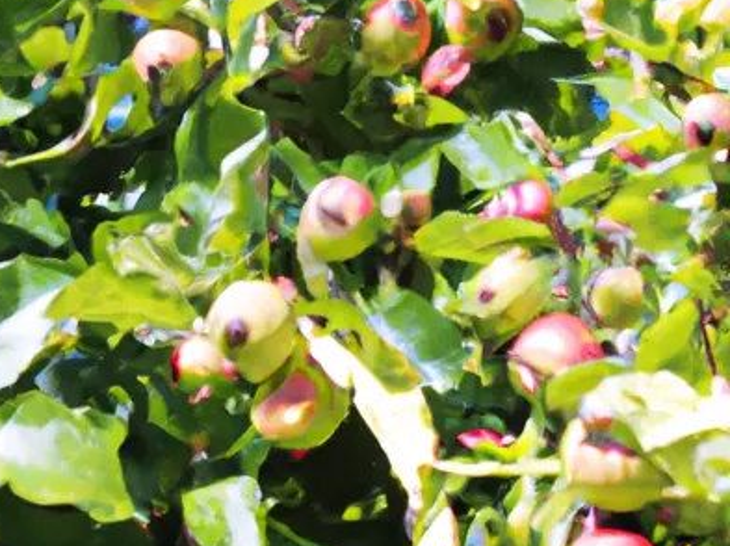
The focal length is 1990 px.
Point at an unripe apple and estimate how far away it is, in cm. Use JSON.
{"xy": [608, 472], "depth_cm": 72.3}
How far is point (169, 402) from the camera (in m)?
0.86
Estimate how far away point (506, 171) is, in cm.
86.6
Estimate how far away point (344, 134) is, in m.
0.96
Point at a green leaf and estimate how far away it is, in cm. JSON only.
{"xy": [51, 455], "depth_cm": 80.2}
